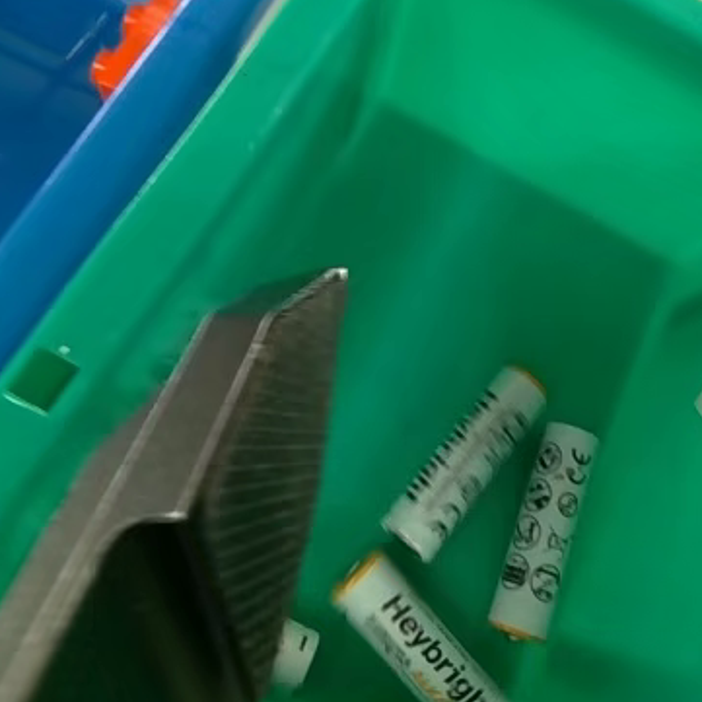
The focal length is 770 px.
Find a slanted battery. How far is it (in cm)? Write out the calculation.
Location: (461, 461)
Edges: (405, 543), (528, 375)
Size in pixels = √((528 − 405)² + (543 − 375)²) = 208 px
Physical size ≈ 5.1 cm
Distance = focal length × physical size / size in pixels = 770 × 5.1 / 208 = 18.9 cm
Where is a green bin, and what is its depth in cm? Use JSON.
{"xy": [491, 152], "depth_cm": 22.1}
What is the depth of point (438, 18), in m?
0.183
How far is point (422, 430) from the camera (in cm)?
19.7
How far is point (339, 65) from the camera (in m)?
0.149
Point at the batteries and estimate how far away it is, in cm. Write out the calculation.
Location: (415, 631)
Edges: (396, 673), (448, 630)
Size in pixels = √((448 − 396)² + (673 − 630)²) = 67 px
Physical size ≈ 1.4 cm
Distance = focal length × physical size / size in pixels = 770 × 1.4 / 67 = 16.1 cm
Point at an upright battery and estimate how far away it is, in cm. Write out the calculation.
Location: (543, 526)
Edges: (514, 639), (571, 425)
Size in pixels = √((571 − 514)² + (639 − 425)²) = 221 px
Physical size ≈ 5.2 cm
Distance = focal length × physical size / size in pixels = 770 × 5.2 / 221 = 18.1 cm
